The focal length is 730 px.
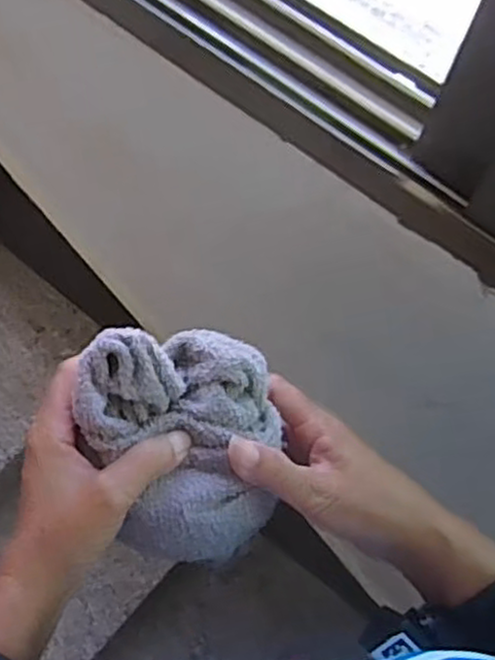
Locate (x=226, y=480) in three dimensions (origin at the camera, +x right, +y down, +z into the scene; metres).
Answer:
(-0.012, 0.082, 0.388)

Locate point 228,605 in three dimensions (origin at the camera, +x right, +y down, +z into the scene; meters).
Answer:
(-0.035, 0.480, 1.224)

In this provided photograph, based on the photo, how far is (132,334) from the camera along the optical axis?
0.368 meters

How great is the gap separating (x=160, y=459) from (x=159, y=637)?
95.4cm

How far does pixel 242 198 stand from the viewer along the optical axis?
717 mm

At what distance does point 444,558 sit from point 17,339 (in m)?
0.849

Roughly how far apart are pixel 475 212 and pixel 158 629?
0.964 metres

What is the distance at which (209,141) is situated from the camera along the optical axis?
694mm

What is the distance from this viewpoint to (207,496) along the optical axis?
0.382m

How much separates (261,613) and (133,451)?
1040 millimetres

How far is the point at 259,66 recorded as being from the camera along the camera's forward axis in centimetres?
55.9

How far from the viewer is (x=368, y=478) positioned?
0.394m

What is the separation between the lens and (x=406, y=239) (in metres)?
0.549

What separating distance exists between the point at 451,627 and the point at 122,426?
0.210 meters

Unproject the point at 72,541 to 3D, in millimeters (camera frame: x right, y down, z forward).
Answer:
(-88, 107, 349)

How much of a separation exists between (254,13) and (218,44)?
0.129 feet

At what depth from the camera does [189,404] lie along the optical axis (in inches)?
15.32

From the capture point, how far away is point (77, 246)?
3.002 ft
